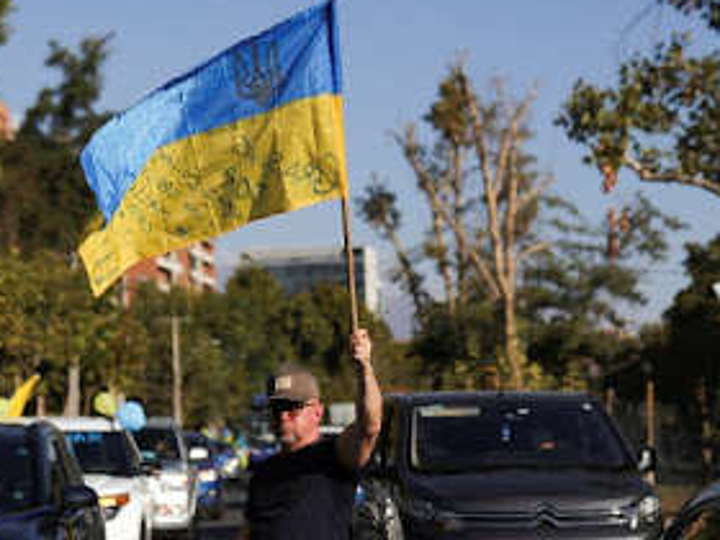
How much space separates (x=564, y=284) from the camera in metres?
70.5

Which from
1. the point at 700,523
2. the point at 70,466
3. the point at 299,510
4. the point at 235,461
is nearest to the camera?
the point at 700,523

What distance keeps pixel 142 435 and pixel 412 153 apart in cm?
2386

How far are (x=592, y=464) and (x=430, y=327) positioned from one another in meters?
43.9

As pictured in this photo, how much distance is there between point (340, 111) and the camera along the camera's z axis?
8.44m

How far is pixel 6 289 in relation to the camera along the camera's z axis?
52495 mm

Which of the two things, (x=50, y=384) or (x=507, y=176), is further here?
(x=50, y=384)

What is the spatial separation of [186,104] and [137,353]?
67284 mm

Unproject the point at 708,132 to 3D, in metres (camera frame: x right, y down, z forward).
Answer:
(5.57, -2.19, 30.25)

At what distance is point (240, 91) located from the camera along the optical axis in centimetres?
883

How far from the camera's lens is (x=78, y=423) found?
58.5 feet

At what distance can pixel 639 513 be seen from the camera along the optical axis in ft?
42.4

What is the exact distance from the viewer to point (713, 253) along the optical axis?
61.0 m

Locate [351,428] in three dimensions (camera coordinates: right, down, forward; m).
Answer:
(-0.03, 0.53, 6.33)

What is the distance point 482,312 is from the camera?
58.5 meters

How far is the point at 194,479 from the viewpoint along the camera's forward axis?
2452cm

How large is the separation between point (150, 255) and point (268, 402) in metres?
2.21

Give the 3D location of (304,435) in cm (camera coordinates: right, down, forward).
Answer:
(-20, 59, 673)

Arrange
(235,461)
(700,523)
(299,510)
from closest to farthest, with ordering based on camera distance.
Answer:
(700,523) → (299,510) → (235,461)

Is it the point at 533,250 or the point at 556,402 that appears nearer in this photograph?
the point at 556,402

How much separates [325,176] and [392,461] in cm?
599

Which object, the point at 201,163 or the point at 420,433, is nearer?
the point at 201,163

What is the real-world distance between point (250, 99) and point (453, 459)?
5.75 metres
